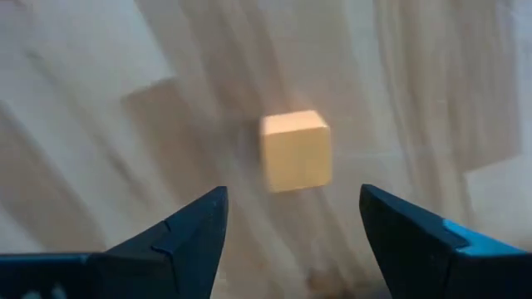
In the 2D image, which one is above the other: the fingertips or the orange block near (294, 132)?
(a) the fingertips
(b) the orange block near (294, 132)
b
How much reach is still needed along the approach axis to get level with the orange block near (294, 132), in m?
0.020m
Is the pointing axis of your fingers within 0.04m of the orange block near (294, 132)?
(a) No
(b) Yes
b
